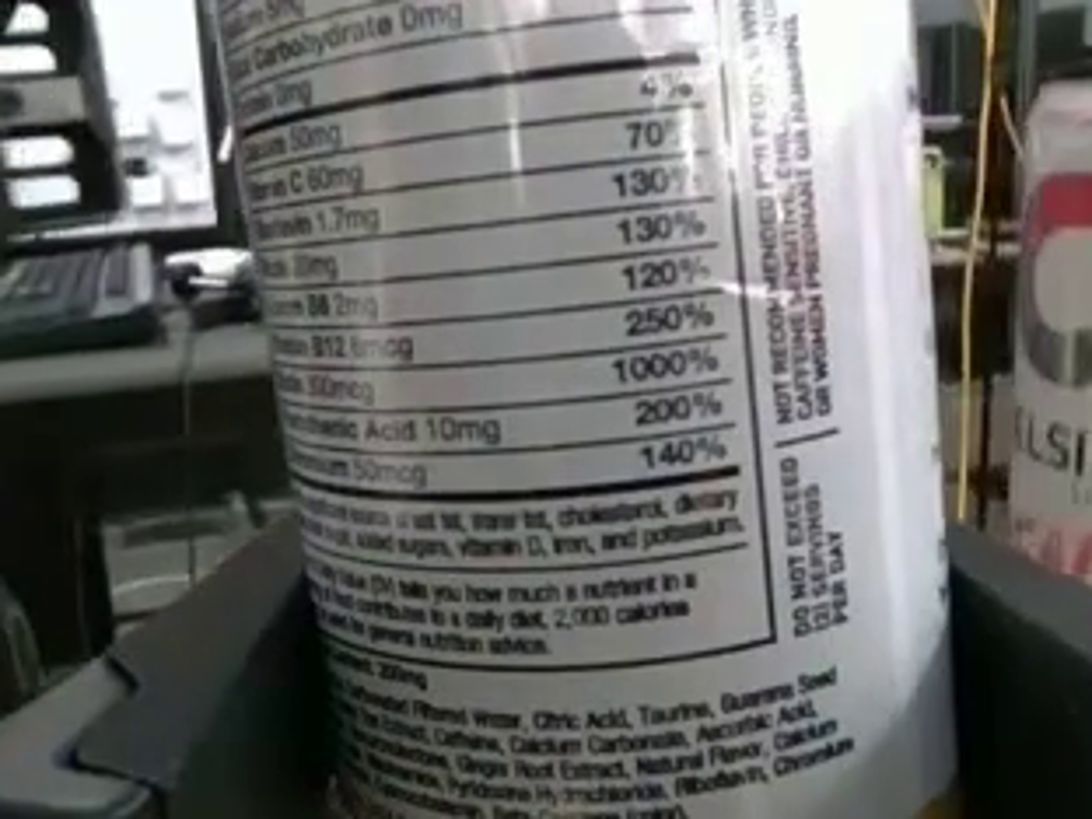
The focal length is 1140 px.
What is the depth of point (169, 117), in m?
2.870
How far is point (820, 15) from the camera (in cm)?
7.0
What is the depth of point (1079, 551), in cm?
17.4
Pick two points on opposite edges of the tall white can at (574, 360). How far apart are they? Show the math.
Real span ≈ 4.6 cm
Opposite edges: (279, 380), (932, 336)
Span in the image = sqrt((932 - 279)^2 + (380 - 336)^2) = 654 px
